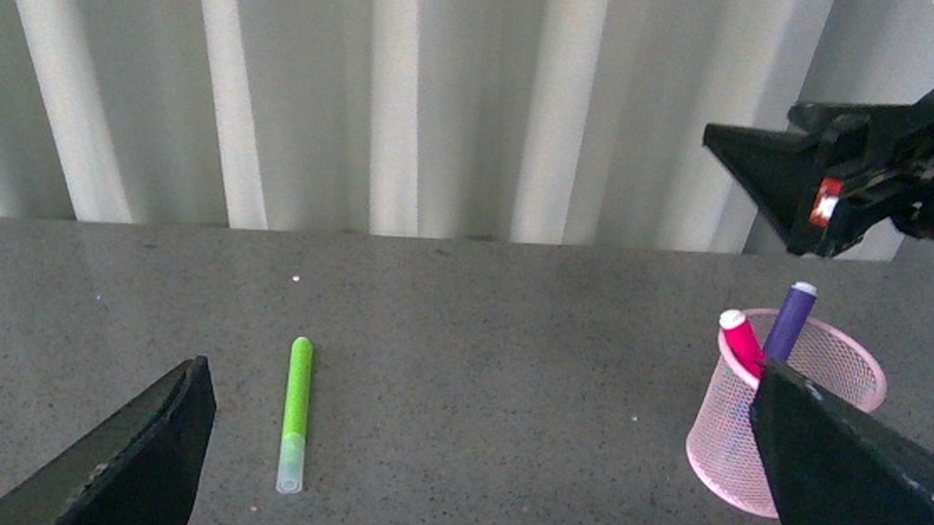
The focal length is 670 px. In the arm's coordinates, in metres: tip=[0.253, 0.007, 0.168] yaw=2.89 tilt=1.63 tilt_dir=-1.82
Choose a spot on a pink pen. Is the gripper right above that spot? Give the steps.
Pink pen: at (738, 332)
Where the gripper would land: below the picture
Offset right in the picture ~ 0.191 m
Offset up in the picture ~ 0.254 m
Picture right, in the arm's axes = (cos(yaw), sin(yaw)) = (cos(2.89), sin(2.89)) = (-0.969, 0.249)
Picture up, in the arm's axes = (-sin(yaw), cos(yaw)) = (-0.249, -0.969)
Move = offset right * picture right + offset up * picture up = 0.191 * (-0.969, 0.249) + 0.254 * (-0.249, -0.969) = (-0.248, -0.199) m
Target = tip + move = (0.253, 0.007) + (-0.248, -0.199) = (0.005, -0.192) m
Length of the move = sqrt((-0.248)**2 + (-0.199)**2) = 0.318 m
Lined up (within 0.02 m)? 0.318 >= 0.02, so no
